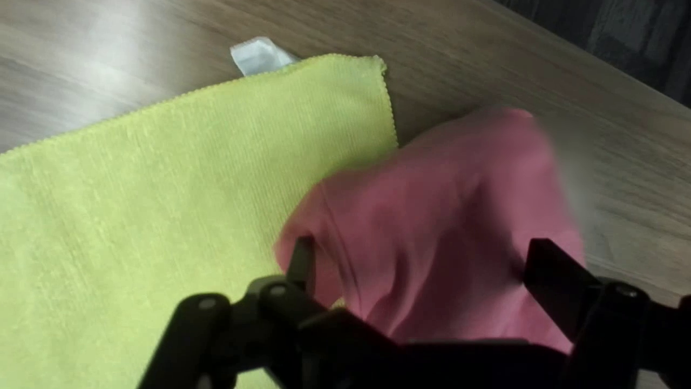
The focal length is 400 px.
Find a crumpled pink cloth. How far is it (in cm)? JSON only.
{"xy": [448, 216], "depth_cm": 16.3}
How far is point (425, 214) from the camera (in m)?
0.162
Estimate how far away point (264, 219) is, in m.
0.192
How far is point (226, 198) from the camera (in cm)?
18.7
